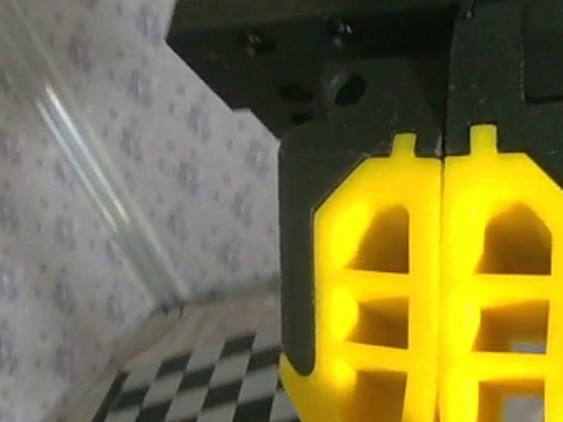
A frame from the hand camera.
* **the spot at (294, 183) distance to camera (inches):** 4.0
* **the spot at (301, 276) camera distance (inches):** 3.9
* **the spot at (5, 113) vs the spot at (462, 273) nearer camera:** spot at (462, 273)
* **direct distance the spot at (301, 276)–the spot at (485, 110) (inches):** 1.4
* **the spot at (482, 221) distance from the spot at (5, 113) (inches):** 35.0
* **camera-to-spot at (482, 221) distance (inches):** 3.5
